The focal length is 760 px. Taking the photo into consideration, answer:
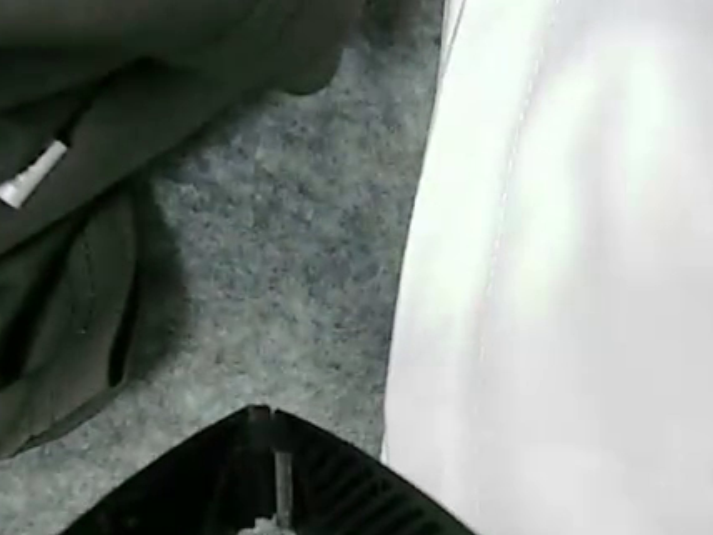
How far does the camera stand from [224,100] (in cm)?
13.3

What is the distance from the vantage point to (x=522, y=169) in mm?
157

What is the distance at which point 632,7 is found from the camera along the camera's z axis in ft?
0.513

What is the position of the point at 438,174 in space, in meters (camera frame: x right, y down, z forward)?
(0.017, -0.019, 0.156)

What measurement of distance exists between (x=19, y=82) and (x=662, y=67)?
0.124m

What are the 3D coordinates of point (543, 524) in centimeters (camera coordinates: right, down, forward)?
(4.0, 5.5, 16.5)

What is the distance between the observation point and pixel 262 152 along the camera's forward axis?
0.501ft

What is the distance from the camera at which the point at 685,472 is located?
0.166 metres

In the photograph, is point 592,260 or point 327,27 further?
point 592,260

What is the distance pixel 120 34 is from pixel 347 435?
0.103 metres

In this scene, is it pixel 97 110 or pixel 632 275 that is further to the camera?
pixel 632 275

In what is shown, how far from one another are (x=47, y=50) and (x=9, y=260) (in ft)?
0.208

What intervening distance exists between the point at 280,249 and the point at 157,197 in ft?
0.089

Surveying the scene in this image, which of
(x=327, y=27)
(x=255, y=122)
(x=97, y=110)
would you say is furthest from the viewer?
(x=255, y=122)

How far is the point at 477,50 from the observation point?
15.4 centimetres

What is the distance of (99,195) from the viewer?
144mm

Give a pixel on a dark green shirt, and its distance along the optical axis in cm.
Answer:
(19, 87), 9.0 cm

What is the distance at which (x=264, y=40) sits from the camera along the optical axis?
0.093 metres
